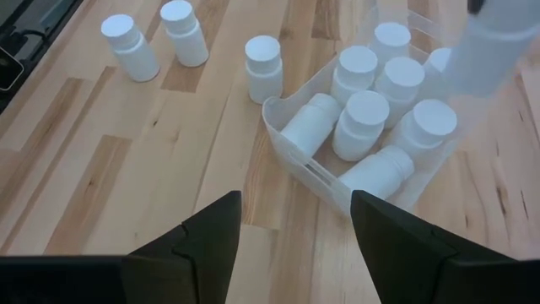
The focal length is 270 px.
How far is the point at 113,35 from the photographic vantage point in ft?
0.950

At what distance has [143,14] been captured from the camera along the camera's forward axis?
407 millimetres

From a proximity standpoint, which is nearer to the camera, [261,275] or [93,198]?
[261,275]

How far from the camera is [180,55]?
34.2 cm

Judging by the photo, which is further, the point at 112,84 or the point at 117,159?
the point at 112,84

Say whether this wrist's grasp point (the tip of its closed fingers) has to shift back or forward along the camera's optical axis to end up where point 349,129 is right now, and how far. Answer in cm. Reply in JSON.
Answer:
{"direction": "forward", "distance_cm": 13.1}

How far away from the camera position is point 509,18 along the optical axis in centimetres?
16.4

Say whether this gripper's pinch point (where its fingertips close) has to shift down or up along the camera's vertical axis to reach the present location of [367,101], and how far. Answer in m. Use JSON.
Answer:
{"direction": "up", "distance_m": 0.063}

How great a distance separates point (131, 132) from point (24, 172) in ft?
0.392

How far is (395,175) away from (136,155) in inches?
10.55

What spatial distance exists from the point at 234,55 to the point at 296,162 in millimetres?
198

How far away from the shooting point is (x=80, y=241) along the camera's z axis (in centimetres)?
26.4

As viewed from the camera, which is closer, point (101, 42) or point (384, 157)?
point (384, 157)

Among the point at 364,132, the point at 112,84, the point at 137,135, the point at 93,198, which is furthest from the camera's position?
the point at 112,84

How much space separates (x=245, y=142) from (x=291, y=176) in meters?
0.065

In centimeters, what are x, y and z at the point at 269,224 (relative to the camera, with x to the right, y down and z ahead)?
(-0.2, 6.8, 26.6)

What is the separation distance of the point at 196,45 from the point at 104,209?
212 millimetres

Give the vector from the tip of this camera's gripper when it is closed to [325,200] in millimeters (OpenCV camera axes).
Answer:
(42, 27, 157)

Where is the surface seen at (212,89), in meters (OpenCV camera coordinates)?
(-0.074, -0.079, 0.340)

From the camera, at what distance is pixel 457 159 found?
289 mm

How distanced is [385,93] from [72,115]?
1.167 ft

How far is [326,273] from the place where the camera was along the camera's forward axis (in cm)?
24.5

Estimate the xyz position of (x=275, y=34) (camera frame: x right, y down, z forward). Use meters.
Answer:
(0.006, -0.166, 0.379)

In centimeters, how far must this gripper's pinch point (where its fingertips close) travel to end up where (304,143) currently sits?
15.1

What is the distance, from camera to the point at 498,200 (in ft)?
0.879

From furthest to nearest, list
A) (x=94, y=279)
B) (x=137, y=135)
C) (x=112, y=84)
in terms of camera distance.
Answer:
(x=112, y=84) > (x=137, y=135) > (x=94, y=279)

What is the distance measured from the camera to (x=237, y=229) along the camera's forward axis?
97 millimetres
